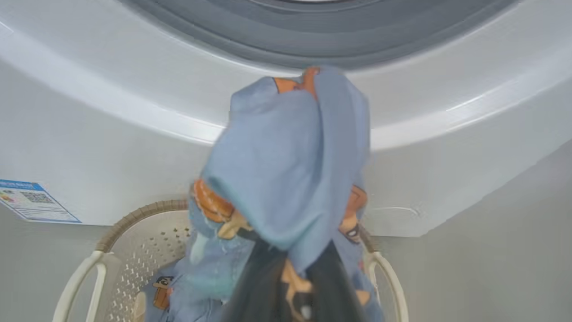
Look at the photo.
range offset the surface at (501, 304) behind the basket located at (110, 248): 16.4 centimeters
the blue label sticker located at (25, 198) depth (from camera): 29.8 centimeters
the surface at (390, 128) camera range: 23.5 centimeters
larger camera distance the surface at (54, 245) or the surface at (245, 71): the surface at (54, 245)
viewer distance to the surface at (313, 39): 18.4 centimeters
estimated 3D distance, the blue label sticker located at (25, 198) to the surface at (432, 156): 41.5 centimeters
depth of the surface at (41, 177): 26.2 centimeters
